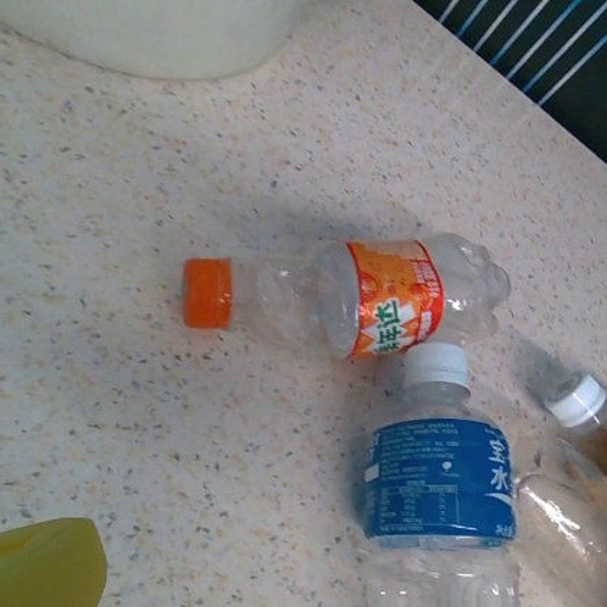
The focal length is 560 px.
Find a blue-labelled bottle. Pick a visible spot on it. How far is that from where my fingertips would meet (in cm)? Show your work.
Where the fingertips would meet: pixel (378, 550), depth: about 9.3 cm
Blue-labelled bottle: pixel (436, 482), depth: about 21.9 cm
Forward = object depth - fingertip depth = 21.9 - 9.3 = 12.6 cm
Right of the fingertips: about 2.4 cm
Down from the fingertips: about 2.0 cm
Total distance = sqrt(forward^2 + right^2 + down^2) = sqrt(12.6^2 + 2.4^2 + 2.0^2) = 13.0 cm
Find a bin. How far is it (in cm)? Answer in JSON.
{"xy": [156, 36], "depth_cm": 26.6}
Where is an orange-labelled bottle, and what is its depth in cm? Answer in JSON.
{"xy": [393, 299], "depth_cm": 24.7}
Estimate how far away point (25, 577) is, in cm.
7.5
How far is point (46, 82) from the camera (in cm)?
26.2
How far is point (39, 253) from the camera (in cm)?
23.2
